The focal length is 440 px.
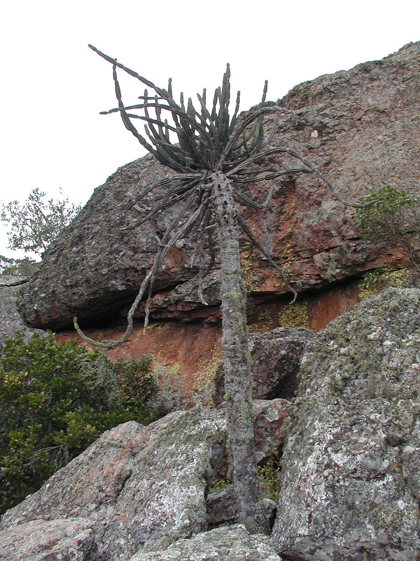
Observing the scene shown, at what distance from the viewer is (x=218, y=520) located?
450cm

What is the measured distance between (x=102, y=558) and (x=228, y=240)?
3.47 meters

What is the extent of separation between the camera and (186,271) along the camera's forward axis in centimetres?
1066

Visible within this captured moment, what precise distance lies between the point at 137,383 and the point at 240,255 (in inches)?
146

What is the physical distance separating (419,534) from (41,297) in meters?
11.0

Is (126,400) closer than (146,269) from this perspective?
Yes

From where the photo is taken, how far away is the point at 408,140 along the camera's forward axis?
8.89 meters

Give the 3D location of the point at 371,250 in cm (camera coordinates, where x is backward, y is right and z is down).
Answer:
(-839, 307, -56)

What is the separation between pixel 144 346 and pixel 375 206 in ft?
20.9

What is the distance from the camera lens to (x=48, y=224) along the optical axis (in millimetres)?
22969

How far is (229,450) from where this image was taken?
4.48 m

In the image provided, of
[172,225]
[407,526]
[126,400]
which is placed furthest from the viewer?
[126,400]

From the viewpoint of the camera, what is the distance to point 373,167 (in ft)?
29.2

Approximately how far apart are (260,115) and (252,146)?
1.25 feet

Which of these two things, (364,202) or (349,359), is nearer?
(349,359)

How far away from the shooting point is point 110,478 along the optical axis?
517 centimetres

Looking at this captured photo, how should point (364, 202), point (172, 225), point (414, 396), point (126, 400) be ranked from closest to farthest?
point (414, 396) → point (172, 225) → point (364, 202) → point (126, 400)

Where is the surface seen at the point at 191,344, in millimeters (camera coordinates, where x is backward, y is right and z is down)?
(-10539, -431, 1518)

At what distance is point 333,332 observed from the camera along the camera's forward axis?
489cm

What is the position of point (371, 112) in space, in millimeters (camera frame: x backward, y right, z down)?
(-9695, 3559, -3682)

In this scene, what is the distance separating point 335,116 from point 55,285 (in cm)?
820

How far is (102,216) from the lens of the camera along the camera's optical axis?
460 inches

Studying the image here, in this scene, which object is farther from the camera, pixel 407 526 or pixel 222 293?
pixel 222 293
